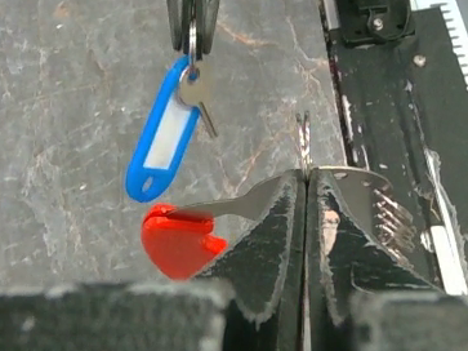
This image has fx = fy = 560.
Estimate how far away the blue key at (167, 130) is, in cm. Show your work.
Physical size ≈ 1.5 cm
Endpoints: (146, 122), (190, 140)
Apparent size = √((190 − 146)² + (140 − 122)²) = 48 px
Depth = focal length × physical size / apparent size = 560 × 1.5 / 48 = 17.5 cm
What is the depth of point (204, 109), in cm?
17.9
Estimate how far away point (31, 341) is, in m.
0.031
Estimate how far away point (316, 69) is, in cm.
51.9
